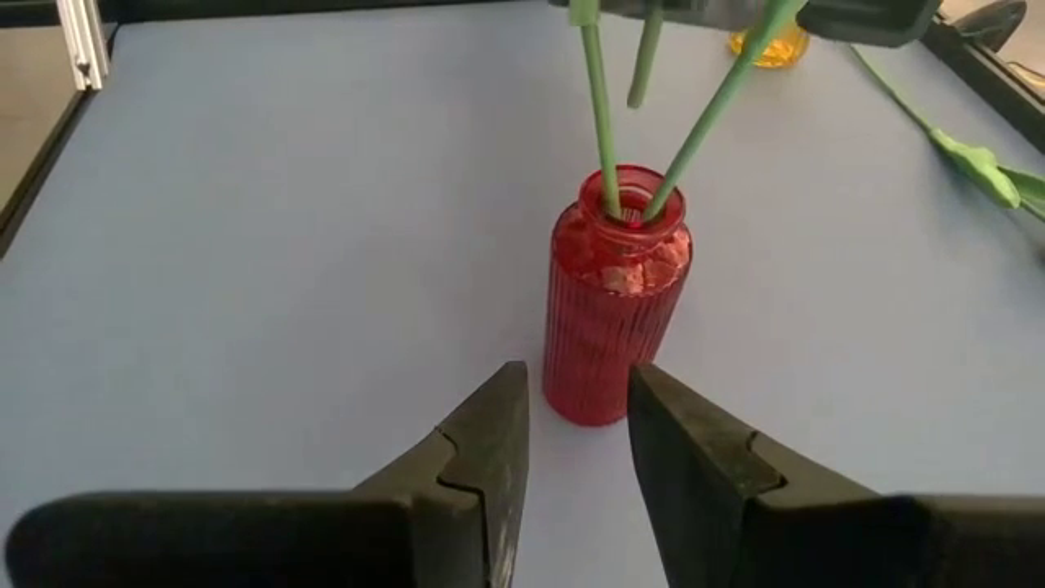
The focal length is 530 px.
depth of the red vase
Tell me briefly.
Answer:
The distance from the camera to the red vase is 17.4 cm.
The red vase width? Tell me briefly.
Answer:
For the red vase, the width is 4.6 cm.
